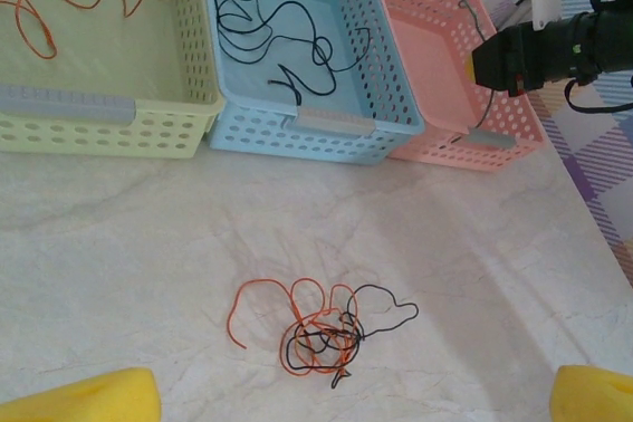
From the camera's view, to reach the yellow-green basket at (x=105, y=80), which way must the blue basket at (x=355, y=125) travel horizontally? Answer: left
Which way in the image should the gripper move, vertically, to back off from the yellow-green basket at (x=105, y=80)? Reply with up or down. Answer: down
